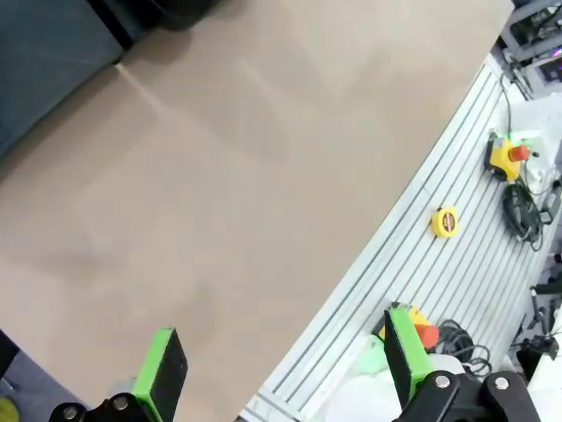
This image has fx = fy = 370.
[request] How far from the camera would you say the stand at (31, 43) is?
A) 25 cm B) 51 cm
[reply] A
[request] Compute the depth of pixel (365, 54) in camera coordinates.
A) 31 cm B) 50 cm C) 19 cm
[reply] B
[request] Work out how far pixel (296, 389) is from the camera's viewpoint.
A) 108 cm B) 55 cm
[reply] B
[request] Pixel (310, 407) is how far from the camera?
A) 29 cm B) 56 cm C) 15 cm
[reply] B
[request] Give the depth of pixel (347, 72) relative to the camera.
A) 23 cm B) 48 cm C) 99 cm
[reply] B
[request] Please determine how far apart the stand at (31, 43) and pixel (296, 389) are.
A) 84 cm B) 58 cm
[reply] B
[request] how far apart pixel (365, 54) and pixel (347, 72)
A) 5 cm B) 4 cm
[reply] A
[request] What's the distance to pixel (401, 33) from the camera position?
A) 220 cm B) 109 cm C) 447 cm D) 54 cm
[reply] D
